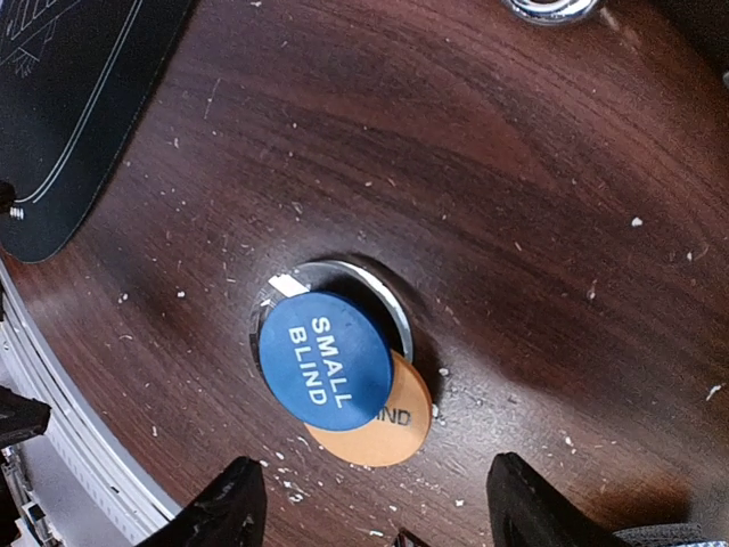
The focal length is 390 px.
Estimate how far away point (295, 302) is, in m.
0.12
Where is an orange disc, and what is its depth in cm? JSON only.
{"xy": [395, 433], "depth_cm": 11.9}
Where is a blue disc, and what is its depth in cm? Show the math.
Pixel: (325, 356)
Opposite edges: (273, 309), (377, 413)
Apparent span = sqrt((377 - 273)^2 + (413 - 309)^2) = 147 px
Physical span ≈ 4.7 cm
Depth = focal length * physical span / apparent span = 390 * 4.7 / 147 = 12.5 cm
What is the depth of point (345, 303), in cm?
11.4
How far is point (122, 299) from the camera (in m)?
0.18
